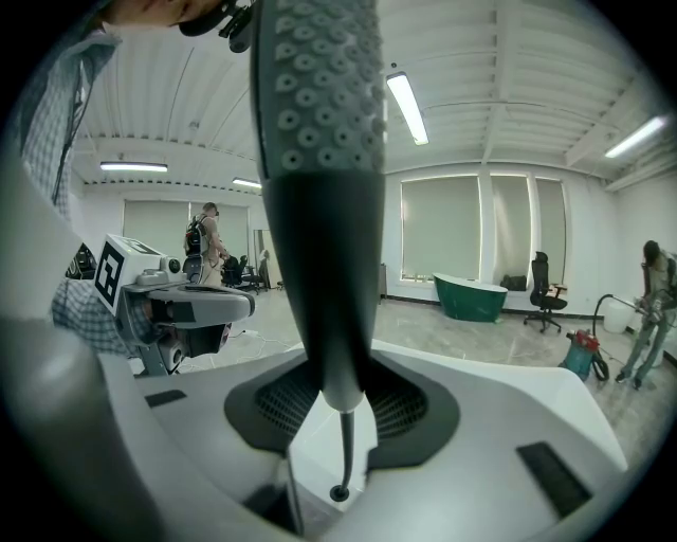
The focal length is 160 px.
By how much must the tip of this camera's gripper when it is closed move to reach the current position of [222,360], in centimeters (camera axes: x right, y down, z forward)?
(-142.3, 105.4, 140.8)

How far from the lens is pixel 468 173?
2.65 metres

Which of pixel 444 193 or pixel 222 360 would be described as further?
pixel 444 193

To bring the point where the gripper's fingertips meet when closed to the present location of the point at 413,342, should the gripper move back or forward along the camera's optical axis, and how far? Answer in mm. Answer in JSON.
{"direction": "forward", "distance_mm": 1897}

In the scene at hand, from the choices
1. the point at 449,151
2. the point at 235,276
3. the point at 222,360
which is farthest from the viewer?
the point at 235,276

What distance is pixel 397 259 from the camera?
3803mm

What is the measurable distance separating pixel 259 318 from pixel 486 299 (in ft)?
13.63

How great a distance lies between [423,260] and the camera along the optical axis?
140.46 inches

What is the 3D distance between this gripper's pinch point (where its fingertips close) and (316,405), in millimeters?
641

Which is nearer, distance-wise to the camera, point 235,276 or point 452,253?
point 452,253

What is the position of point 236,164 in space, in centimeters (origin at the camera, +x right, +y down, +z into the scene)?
(-240.8, -241.7, 290.3)

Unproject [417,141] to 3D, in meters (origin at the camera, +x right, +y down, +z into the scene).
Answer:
(1.178, -1.968, 1.923)

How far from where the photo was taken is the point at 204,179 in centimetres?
318.3

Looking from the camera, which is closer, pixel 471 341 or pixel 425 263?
pixel 471 341

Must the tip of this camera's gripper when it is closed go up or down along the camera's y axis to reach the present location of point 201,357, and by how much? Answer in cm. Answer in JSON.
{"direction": "down", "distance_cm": 105.9}

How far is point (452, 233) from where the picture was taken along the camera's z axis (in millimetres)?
3121

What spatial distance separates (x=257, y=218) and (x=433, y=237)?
570.7 centimetres

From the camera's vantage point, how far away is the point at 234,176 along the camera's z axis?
11.354 feet

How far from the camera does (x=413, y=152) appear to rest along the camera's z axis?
110.12 inches

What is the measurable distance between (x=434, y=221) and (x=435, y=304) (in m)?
1.92

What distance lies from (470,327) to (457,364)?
216.5 centimetres

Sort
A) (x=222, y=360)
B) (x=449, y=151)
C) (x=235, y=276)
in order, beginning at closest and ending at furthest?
1. (x=222, y=360)
2. (x=449, y=151)
3. (x=235, y=276)

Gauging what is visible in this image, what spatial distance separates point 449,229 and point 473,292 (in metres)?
1.59

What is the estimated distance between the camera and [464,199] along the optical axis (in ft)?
9.33

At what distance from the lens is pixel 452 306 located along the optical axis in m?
2.58

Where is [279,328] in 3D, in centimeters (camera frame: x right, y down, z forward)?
(-100.8, 98.6, 245.5)

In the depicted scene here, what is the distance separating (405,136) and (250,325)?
439.4 centimetres
